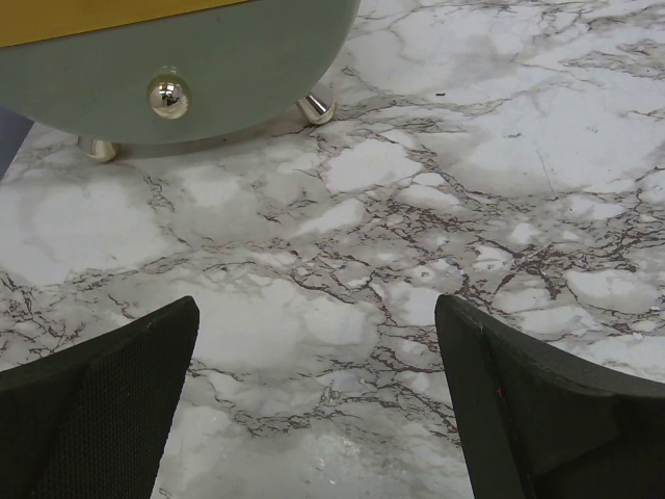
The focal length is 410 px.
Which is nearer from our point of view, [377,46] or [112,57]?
[112,57]

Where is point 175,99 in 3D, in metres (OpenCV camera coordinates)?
(-0.086, -0.083, 0.217)

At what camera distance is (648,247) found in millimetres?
203

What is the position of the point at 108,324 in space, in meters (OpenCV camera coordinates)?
(-0.124, 0.038, 0.221)

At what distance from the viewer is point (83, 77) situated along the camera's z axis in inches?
8.26

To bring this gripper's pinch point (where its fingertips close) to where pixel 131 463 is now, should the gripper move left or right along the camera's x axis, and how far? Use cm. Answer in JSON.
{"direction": "left", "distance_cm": 4.3}

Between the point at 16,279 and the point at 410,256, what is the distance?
0.236 meters

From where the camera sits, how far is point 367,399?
18.4 cm

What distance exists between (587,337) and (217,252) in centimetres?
19.5

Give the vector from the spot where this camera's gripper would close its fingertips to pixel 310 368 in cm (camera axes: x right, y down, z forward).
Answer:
(-0.5, 3.6, 4.5)

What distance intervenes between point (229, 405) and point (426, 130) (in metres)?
0.199

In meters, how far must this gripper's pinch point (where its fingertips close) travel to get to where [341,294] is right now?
0.063

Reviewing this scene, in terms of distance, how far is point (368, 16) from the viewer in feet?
1.103

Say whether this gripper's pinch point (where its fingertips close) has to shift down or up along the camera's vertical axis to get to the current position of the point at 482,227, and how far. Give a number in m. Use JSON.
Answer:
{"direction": "up", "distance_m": 0.034}

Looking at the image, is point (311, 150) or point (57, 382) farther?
point (311, 150)

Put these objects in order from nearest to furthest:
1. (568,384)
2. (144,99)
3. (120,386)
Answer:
(568,384) < (120,386) < (144,99)

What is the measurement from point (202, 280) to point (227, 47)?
0.123 m

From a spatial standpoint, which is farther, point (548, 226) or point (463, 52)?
point (463, 52)

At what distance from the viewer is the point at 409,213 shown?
0.232m

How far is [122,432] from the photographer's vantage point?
0.094m

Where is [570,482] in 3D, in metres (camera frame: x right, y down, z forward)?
(0.040, 0.039, 0.069)

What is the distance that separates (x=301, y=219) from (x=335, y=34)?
0.327 feet

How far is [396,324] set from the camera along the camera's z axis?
7.87 inches

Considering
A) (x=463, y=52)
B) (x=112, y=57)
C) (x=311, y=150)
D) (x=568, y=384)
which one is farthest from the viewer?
(x=463, y=52)

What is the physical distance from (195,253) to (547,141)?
0.220m

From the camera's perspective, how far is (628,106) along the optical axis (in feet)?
0.823

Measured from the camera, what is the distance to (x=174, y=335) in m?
0.125
